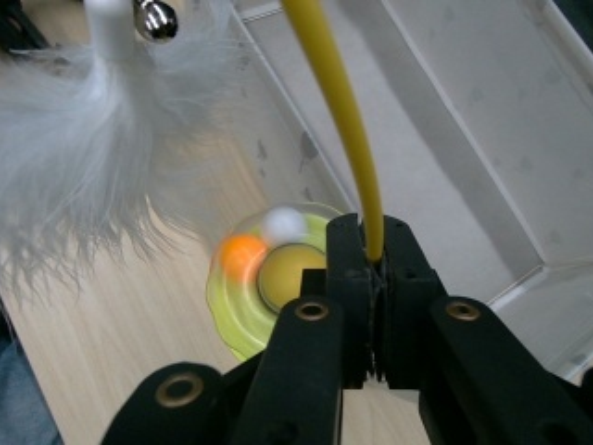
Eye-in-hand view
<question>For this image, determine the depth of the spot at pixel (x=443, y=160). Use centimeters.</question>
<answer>49.0 cm from the camera.</answer>
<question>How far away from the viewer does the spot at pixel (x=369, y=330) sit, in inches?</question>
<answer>Depth: 3.3 in.</answer>
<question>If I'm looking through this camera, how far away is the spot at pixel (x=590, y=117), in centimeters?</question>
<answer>The depth is 35.5 cm.</answer>
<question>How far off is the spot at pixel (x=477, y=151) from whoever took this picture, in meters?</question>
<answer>Around 0.498 m.</answer>
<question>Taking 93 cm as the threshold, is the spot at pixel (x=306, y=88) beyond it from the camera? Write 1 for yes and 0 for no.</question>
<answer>0</answer>
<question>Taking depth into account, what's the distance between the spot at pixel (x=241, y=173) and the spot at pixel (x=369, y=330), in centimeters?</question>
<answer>Roughly 39.0 cm in a straight line.</answer>
